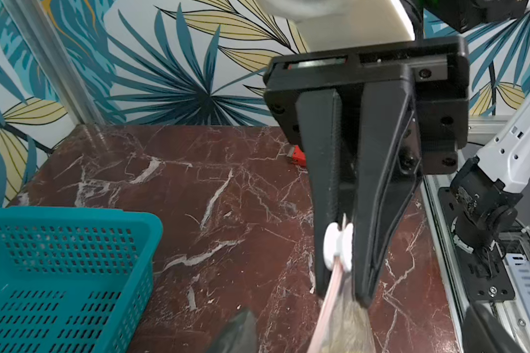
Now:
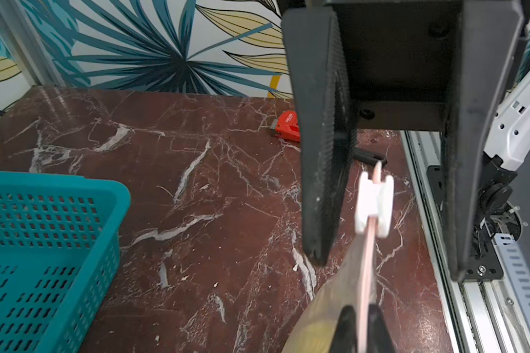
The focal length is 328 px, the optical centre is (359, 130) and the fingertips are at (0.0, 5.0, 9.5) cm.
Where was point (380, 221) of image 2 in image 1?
[342, 260]
